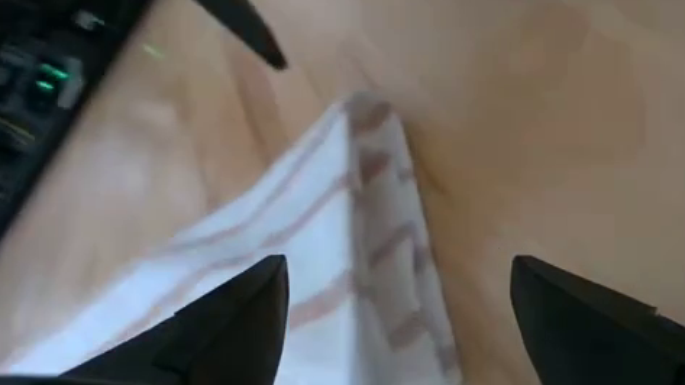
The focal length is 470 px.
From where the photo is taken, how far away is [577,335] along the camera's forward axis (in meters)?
0.083

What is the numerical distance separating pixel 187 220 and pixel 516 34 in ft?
0.740

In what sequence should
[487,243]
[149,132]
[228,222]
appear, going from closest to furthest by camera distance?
[487,243], [228,222], [149,132]

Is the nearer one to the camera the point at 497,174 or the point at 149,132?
the point at 497,174

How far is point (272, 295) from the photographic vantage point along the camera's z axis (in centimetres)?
9.2

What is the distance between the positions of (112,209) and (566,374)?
1.392 ft

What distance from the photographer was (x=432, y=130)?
0.176 metres

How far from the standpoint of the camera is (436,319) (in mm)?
144

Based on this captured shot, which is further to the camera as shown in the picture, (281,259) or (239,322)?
(281,259)

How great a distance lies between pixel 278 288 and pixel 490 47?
0.407ft

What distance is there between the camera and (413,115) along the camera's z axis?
0.187 metres

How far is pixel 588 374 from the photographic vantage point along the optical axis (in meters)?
0.079

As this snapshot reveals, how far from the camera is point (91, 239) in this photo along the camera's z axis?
17.42 inches

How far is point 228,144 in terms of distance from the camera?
302mm

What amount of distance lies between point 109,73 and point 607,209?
0.642 m

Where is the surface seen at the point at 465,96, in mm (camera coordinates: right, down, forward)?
(45, -35, 171)

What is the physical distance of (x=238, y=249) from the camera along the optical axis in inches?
9.17

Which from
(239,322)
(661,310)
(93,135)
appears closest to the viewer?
(239,322)

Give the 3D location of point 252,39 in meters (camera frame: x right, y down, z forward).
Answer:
(-0.026, -0.045, 0.141)

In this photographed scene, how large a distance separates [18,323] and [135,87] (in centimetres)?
29.5

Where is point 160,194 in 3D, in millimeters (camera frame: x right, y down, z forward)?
(-136, 2, 356)

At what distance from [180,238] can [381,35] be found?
0.556 ft

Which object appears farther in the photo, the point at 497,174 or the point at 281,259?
the point at 497,174
